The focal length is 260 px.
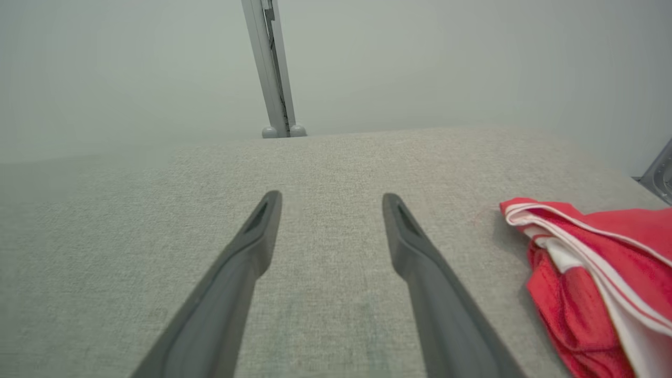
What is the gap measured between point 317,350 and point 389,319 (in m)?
0.044

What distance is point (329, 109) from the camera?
61.7cm

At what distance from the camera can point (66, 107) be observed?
0.600 metres

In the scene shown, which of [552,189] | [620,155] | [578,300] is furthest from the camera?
[620,155]

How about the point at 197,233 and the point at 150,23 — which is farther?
the point at 150,23

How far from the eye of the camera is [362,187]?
242 mm

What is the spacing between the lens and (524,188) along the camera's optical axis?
23.3 cm

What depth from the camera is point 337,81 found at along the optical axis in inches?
22.59

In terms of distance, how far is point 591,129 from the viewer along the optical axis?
60.2cm

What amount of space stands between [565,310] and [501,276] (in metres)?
0.039

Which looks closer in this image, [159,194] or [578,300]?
[578,300]

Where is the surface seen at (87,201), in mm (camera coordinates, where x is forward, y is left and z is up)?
(250, 251, -16)

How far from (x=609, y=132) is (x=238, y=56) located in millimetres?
899

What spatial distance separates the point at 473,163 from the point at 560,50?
47.2cm

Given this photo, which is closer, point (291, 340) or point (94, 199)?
point (291, 340)

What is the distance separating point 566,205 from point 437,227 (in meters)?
0.095

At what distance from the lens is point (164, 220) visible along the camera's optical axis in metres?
0.220

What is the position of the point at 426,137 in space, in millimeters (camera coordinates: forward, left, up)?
(329, -117, 63)

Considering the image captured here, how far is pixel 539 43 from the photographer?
0.502 m

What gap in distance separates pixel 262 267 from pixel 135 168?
306mm

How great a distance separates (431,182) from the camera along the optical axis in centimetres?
24.3

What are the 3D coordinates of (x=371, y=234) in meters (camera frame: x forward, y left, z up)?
(0.196, -0.028, -0.038)

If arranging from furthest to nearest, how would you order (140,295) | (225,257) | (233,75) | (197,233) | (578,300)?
(233,75) → (197,233) → (140,295) → (578,300) → (225,257)
